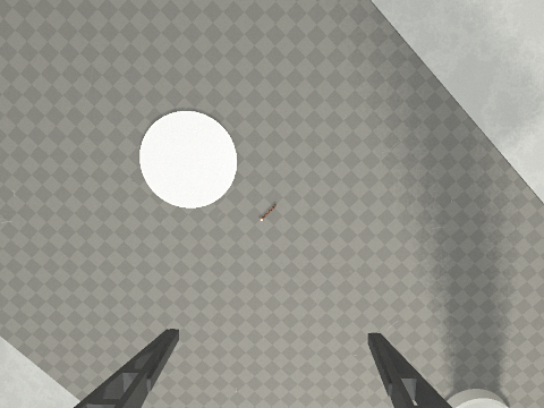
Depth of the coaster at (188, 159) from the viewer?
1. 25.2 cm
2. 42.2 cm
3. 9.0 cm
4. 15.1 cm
2
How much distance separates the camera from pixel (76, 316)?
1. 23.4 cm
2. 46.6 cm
2
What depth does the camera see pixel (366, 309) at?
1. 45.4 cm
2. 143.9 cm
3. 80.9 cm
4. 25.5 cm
1
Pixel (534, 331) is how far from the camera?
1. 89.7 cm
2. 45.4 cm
2
